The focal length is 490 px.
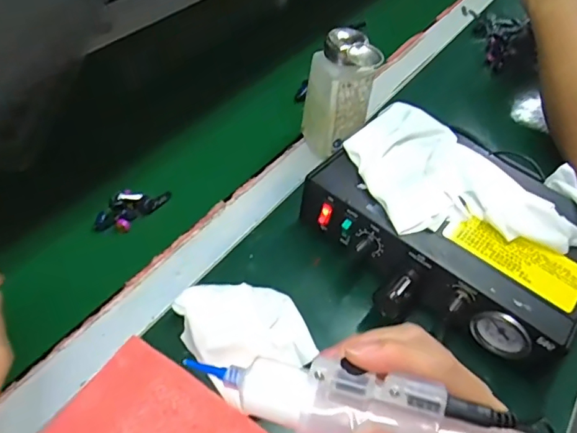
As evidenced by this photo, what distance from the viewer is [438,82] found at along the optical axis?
659 mm

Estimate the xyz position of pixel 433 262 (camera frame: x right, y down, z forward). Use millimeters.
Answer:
(112, 35, 381)

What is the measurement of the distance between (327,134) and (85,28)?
0.321m

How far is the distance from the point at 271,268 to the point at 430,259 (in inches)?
5.34

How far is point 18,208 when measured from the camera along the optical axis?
55.0cm

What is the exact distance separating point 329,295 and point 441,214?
0.115 metres

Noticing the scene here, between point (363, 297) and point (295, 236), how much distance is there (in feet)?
0.278

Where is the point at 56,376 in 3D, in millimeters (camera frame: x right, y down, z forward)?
(-167, 115, 354)

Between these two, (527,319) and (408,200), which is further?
(408,200)

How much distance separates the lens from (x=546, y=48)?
57.3 cm

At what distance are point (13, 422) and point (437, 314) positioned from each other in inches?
12.59

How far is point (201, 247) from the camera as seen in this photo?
17.27 inches

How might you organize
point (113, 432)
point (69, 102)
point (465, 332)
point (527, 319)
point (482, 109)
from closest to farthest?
point (113, 432) → point (527, 319) → point (465, 332) → point (69, 102) → point (482, 109)

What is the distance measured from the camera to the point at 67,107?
574mm

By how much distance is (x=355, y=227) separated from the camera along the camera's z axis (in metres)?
0.415

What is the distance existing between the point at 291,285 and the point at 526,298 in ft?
0.600

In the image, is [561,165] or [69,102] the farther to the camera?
[69,102]

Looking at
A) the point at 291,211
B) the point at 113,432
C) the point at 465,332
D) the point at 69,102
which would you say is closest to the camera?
the point at 113,432

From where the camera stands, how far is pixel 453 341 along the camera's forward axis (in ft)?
1.306

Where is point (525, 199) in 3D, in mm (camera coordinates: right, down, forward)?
(202, -15, 419)

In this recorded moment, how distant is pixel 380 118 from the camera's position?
18.76 inches

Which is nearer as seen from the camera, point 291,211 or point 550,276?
point 550,276

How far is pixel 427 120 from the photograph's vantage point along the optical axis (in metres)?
0.479
